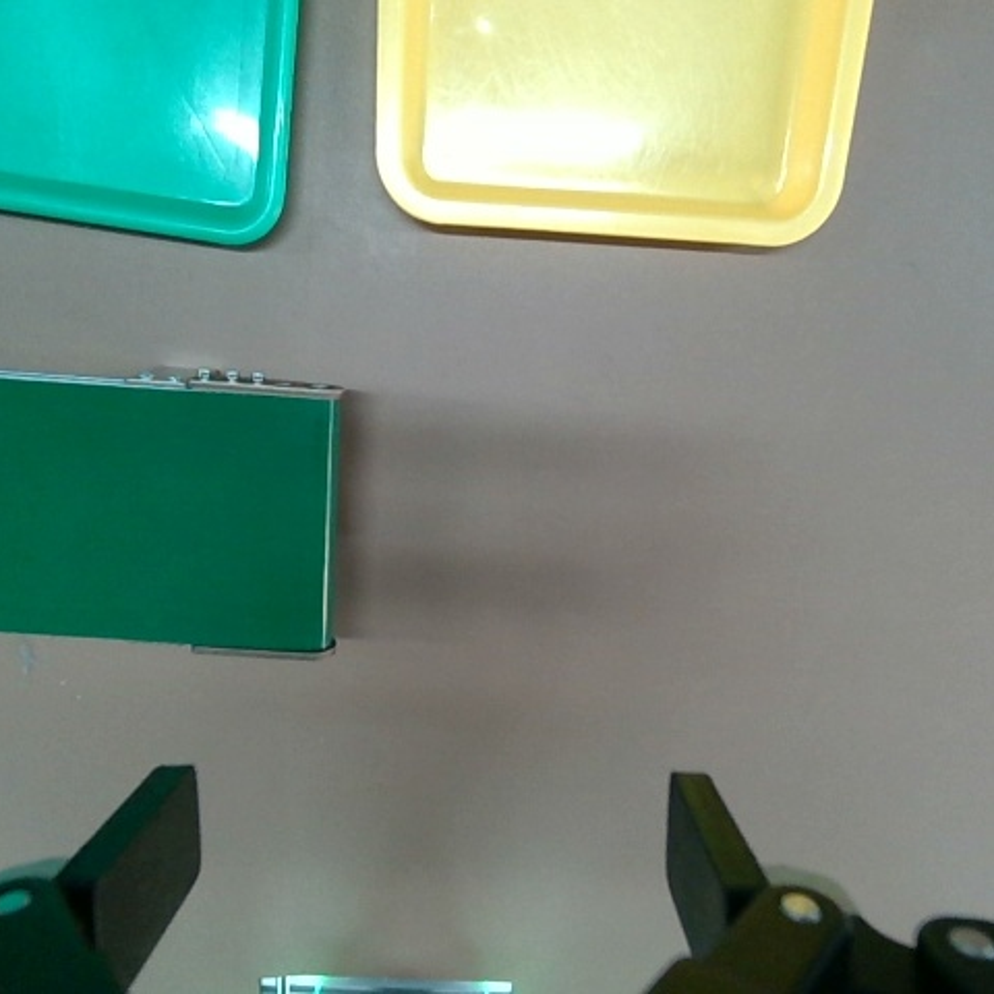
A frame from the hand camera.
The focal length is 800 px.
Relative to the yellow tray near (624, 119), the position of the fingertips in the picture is lower.
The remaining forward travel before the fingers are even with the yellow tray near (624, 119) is 328 millimetres.
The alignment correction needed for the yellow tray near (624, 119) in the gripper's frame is 89 millimetres to the right and 244 millimetres up.
